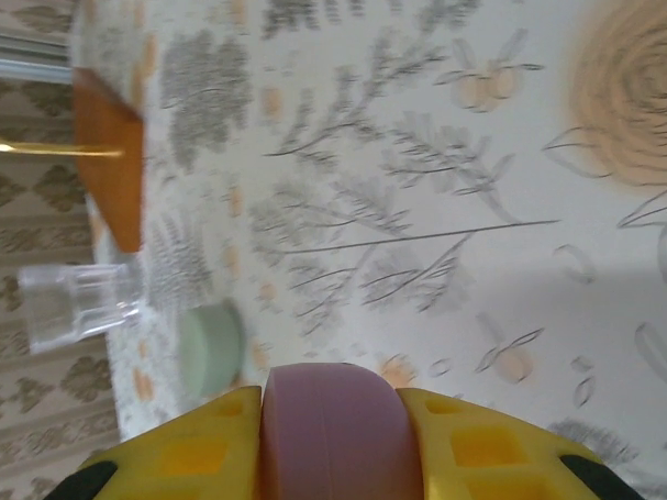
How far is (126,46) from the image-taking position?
1.183 feet

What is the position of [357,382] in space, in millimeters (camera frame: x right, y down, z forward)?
(5, 26, 83)

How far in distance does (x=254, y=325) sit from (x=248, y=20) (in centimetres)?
15.6

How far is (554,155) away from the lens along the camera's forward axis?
0.104m

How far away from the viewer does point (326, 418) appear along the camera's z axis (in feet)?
0.246

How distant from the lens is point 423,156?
0.443 feet

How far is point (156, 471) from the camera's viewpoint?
0.208 ft

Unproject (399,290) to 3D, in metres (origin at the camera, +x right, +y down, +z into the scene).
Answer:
(0.023, 0.014, 0.150)

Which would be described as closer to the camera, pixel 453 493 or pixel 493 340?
pixel 453 493

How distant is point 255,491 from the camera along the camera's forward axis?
66mm

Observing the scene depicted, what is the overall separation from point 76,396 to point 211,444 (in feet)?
2.244

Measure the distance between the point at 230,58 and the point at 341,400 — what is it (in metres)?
0.201

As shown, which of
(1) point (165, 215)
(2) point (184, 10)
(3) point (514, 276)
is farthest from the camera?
(1) point (165, 215)

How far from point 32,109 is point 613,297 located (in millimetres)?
738

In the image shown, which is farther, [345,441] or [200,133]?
[200,133]

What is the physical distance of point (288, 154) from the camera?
19.2 centimetres

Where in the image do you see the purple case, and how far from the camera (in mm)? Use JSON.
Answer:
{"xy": [331, 435], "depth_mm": 73}

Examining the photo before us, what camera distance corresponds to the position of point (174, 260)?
1.077 ft
